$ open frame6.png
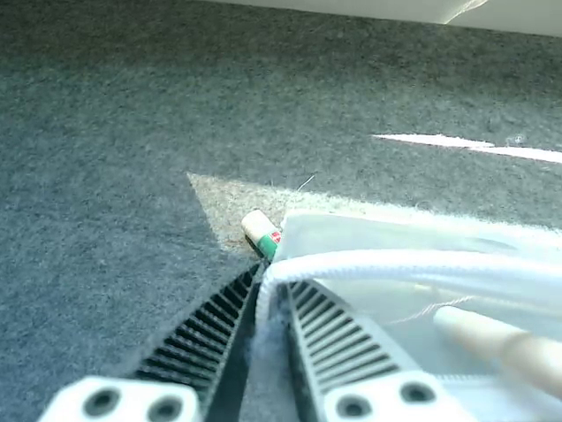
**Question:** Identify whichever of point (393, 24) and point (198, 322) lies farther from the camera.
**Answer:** Point (393, 24) is deeper.

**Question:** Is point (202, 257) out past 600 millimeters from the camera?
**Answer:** no

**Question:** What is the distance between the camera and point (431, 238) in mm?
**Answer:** I'd say 297 millimeters.

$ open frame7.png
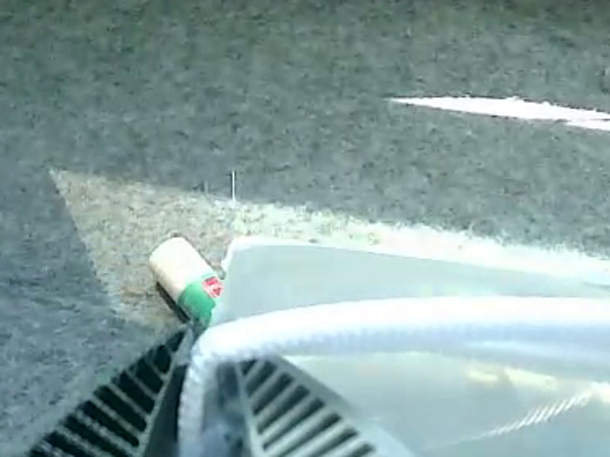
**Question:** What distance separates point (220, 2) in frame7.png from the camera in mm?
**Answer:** Estimated at 388 millimeters.

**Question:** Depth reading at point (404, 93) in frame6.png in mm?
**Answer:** 376 millimeters, roughly.

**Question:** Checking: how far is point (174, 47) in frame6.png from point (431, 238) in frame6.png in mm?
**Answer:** The distance is about 318 millimeters.

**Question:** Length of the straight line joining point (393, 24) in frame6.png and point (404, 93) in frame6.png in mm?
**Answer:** ~101 millimeters

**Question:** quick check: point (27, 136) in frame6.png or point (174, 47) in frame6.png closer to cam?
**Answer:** Point (27, 136) in frame6.png is closer.

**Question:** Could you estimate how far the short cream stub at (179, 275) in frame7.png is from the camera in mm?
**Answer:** Close to 298 millimeters.

